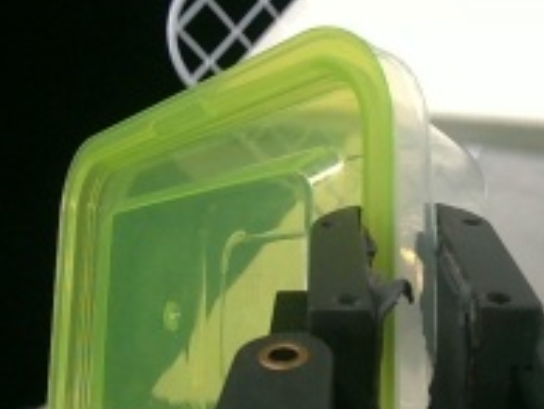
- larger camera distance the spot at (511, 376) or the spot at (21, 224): the spot at (21, 224)
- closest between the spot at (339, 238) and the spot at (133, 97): the spot at (339, 238)
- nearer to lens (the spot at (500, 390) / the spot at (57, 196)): the spot at (500, 390)
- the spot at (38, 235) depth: 1169 millimeters
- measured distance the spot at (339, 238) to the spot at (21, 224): 1146 millimeters
